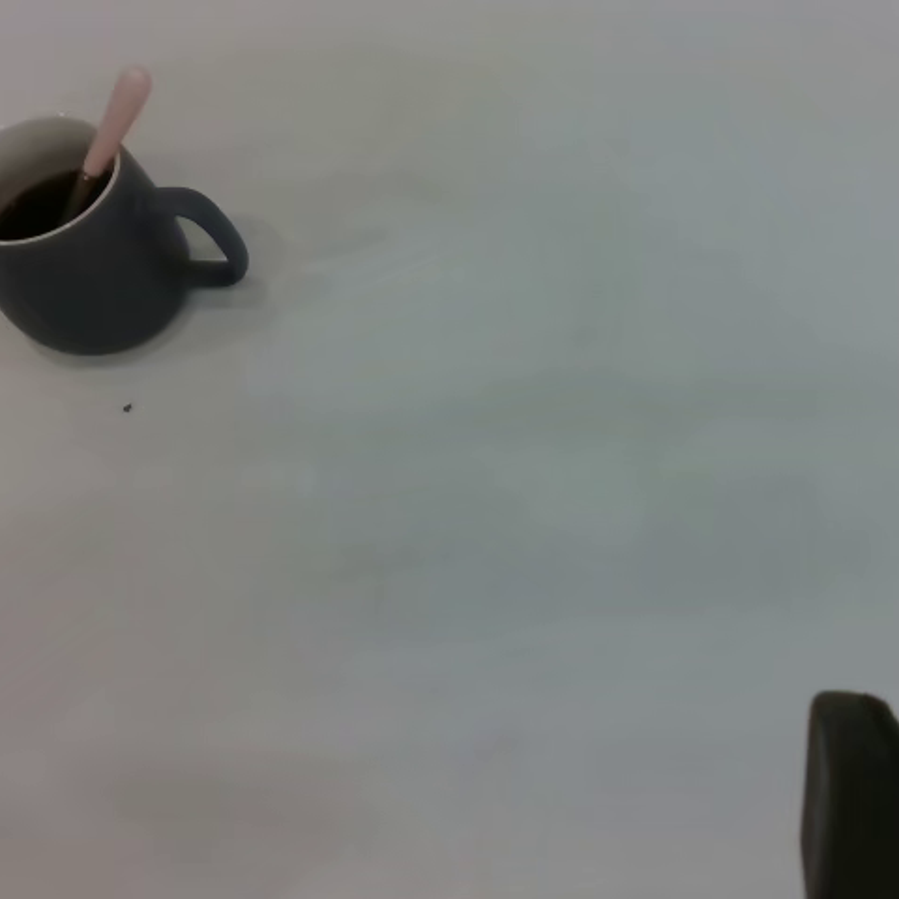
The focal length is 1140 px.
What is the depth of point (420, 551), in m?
0.52
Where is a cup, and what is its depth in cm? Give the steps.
Pixel: (90, 272)
Edge pixels: (121, 150), (121, 351)
Size in the image = 351 - 150 = 201 px
Actual size ≈ 10.2 cm
Depth = focal length × actual size / size in the image = 1140 × 10.2 / 201 = 57.9 cm
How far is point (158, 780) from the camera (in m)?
0.47
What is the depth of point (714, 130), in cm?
64.3
